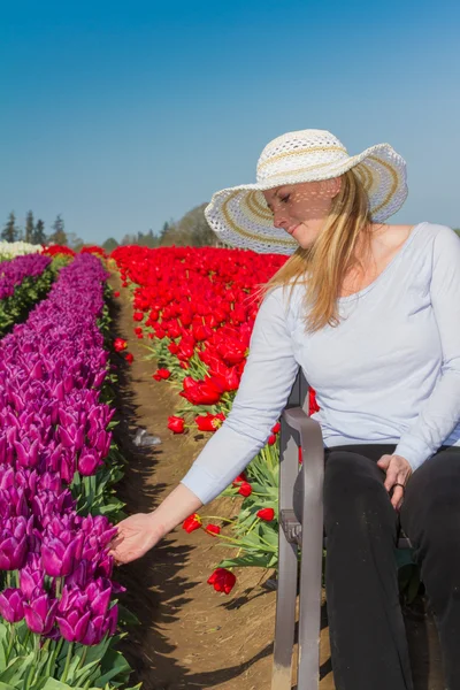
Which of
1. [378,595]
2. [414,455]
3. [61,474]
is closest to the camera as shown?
[378,595]

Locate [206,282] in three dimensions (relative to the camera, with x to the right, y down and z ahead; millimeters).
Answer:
(-294, -782, 10211)

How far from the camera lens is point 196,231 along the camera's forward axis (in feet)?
194

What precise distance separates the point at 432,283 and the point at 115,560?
126 cm

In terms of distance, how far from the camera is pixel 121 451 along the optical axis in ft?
20.7

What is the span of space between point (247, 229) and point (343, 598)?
5.44ft

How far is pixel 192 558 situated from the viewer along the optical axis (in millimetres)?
4551

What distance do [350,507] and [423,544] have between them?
7.6 inches

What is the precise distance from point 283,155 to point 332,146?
0.54 ft

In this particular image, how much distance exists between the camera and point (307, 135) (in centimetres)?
260

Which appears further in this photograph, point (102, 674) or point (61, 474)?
point (61, 474)

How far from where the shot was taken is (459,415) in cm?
236

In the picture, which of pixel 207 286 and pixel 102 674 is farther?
pixel 207 286

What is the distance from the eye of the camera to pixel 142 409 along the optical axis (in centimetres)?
833

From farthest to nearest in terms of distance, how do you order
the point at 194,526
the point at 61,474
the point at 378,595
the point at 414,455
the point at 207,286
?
the point at 207,286, the point at 194,526, the point at 61,474, the point at 414,455, the point at 378,595

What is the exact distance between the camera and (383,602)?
1.90 m

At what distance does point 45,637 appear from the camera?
2.16m

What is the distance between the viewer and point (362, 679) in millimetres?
1857

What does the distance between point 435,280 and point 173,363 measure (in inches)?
261

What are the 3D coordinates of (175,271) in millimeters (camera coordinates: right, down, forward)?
(-872, -1165, 13055)

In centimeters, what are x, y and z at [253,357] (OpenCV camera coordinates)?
(8, 4, 266)

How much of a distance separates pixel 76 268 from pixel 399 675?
17461 millimetres

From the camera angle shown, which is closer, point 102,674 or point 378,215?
point 102,674
